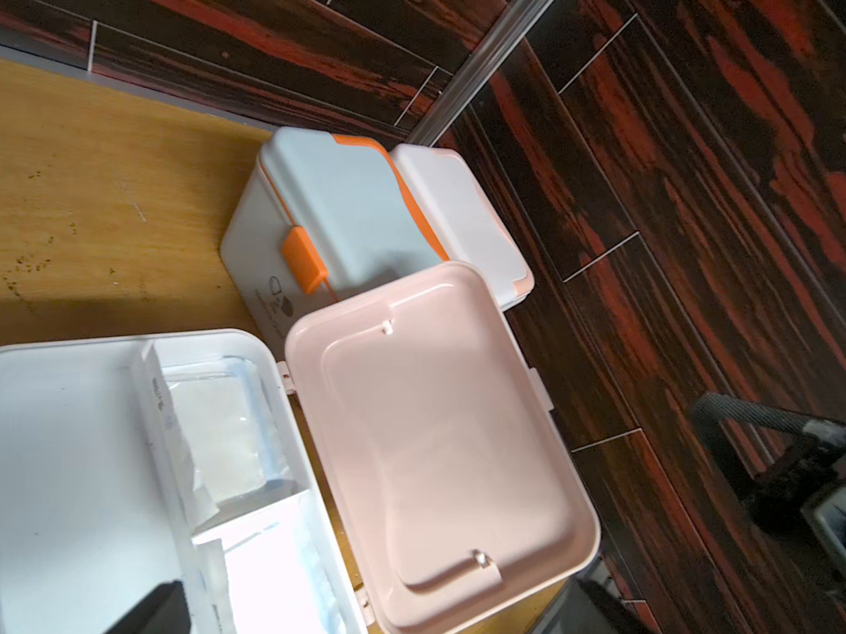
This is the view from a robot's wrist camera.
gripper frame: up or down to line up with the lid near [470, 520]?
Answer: down
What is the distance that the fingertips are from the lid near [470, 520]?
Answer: 21.9 cm
